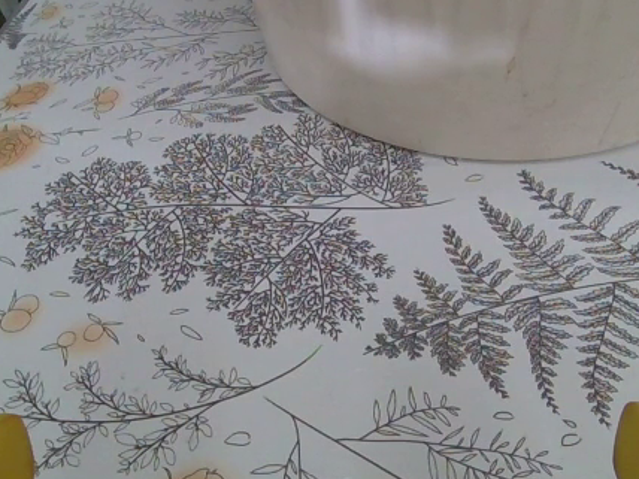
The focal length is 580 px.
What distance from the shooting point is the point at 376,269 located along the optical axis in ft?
0.626

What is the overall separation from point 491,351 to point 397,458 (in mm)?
41

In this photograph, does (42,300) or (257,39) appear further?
(257,39)

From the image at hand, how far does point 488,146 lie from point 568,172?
29 millimetres

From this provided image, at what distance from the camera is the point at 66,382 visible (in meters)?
0.178

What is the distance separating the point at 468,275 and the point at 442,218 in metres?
0.025

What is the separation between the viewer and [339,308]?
18.3 centimetres

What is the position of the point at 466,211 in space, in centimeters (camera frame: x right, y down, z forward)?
(5.1, -1.0, 20.1)

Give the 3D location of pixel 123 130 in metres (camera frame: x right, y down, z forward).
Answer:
(-0.087, -0.048, 0.254)

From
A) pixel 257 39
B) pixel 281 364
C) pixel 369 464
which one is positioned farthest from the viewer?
pixel 257 39

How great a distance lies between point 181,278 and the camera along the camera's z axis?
198mm

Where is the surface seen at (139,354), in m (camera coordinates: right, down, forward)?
(-0.056, 0.036, 0.181)

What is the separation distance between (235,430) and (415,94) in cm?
12.4

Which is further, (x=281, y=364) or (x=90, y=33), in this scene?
(x=90, y=33)

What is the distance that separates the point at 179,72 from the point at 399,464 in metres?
0.206

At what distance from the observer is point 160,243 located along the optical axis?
20.9cm

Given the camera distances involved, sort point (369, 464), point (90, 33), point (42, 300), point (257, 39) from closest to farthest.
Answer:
point (369, 464) < point (42, 300) < point (257, 39) < point (90, 33)

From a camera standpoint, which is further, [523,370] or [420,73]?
[420,73]

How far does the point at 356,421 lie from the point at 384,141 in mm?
111

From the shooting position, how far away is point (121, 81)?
278 mm

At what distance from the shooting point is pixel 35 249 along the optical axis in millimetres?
215

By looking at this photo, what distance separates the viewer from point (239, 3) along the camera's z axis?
12.23 inches

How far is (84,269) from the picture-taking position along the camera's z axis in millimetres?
206
